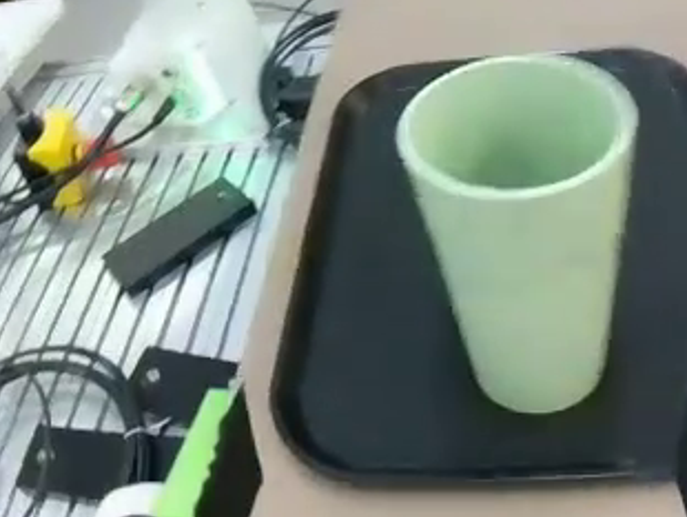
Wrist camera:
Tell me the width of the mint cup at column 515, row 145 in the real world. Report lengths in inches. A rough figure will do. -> 3 inches.
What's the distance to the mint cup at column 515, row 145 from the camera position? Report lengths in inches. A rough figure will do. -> 14 inches.
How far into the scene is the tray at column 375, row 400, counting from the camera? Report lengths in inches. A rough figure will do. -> 16 inches.
